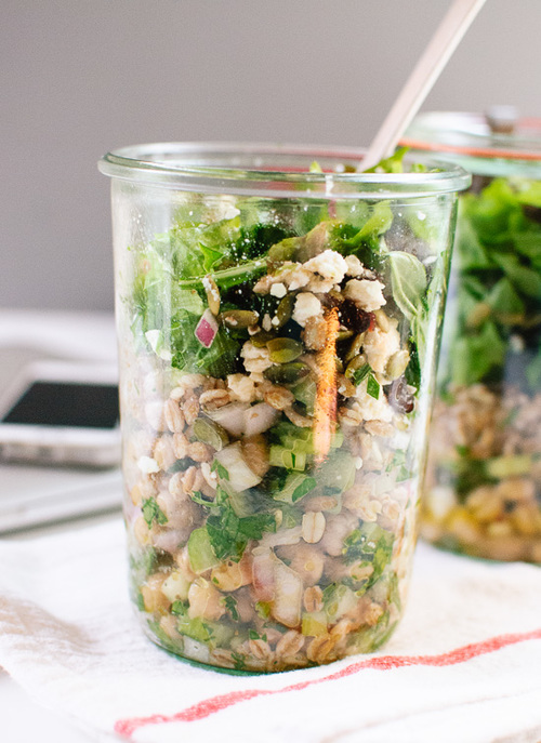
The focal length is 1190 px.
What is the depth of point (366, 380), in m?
0.352
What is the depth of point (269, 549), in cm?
35.6
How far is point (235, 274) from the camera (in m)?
0.338
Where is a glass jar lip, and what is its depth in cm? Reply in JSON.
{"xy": [274, 177], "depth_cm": 33.6}
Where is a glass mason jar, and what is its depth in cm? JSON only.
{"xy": [273, 390], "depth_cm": 34.3}
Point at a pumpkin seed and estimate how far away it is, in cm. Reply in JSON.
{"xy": [287, 372], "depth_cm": 34.3}
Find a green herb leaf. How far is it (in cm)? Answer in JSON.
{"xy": [407, 282], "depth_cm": 35.5}
